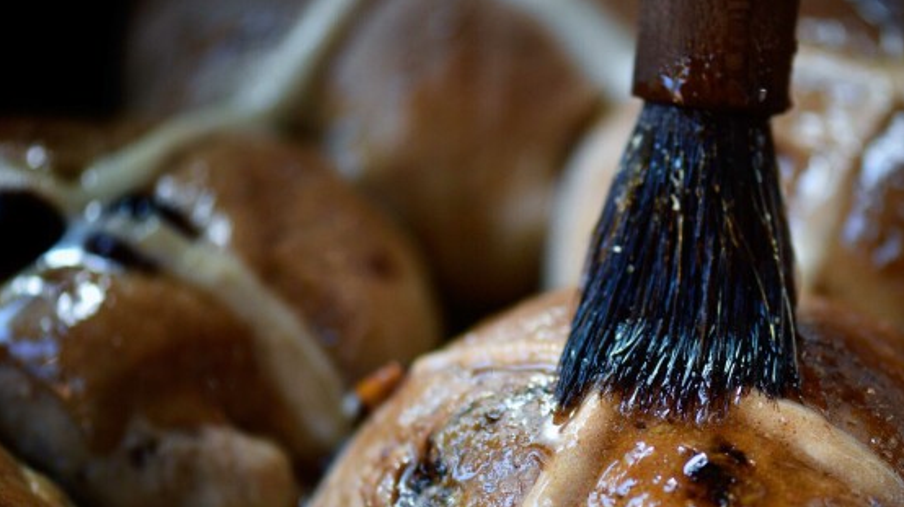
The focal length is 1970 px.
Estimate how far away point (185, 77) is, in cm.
30.6
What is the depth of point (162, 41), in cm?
31.3
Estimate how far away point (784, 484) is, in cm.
20.1
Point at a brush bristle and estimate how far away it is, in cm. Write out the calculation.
Pixel: (687, 273)
Opposite edges: (658, 413), (720, 113)
Size in the image = sqrt((720 - 658)^2 + (413 - 113)^2) = 306 px
Physical size: about 3.3 cm
Depth = focal length * physical size / size in the image = 1970 * 3.3 / 306 = 21.2 cm
